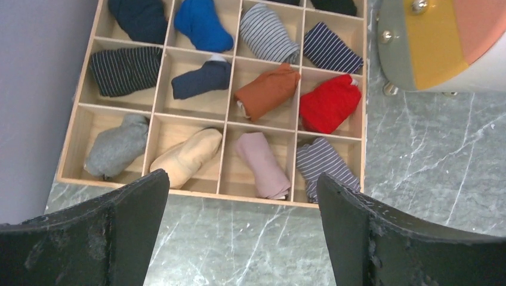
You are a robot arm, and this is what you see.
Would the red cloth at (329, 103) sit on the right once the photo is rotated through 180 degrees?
no
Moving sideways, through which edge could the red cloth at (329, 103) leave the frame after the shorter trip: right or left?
right
